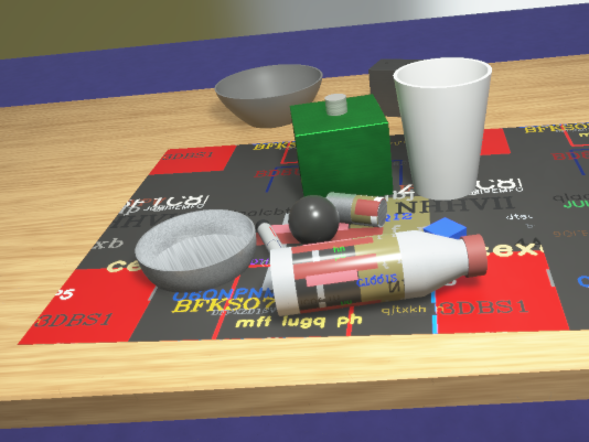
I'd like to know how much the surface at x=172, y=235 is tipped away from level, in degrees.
76

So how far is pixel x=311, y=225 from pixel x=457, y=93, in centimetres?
16.1

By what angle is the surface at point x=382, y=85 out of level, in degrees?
90

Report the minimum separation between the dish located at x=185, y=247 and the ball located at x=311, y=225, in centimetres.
2.8

